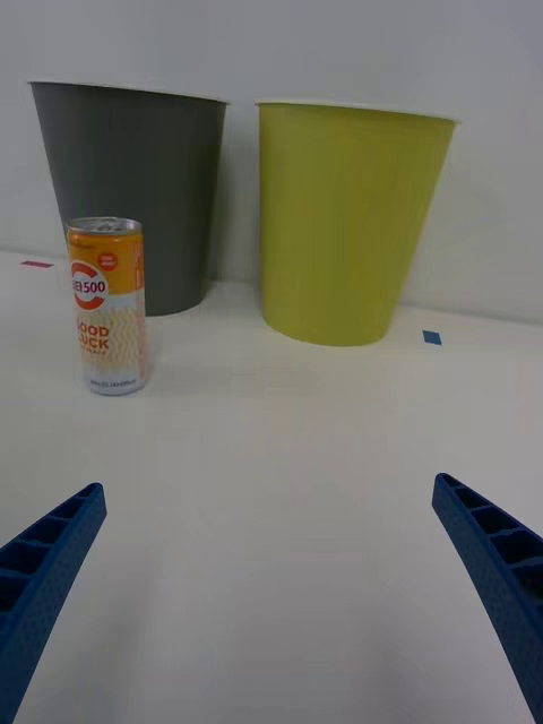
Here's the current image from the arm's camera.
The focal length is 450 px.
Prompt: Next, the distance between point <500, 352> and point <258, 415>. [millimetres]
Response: 327

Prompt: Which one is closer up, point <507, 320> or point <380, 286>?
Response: point <380, 286>

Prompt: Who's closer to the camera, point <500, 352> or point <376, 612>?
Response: point <376, 612>

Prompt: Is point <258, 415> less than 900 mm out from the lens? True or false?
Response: true

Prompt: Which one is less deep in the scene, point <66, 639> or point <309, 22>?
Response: point <66, 639>

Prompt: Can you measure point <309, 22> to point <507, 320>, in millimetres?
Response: 452

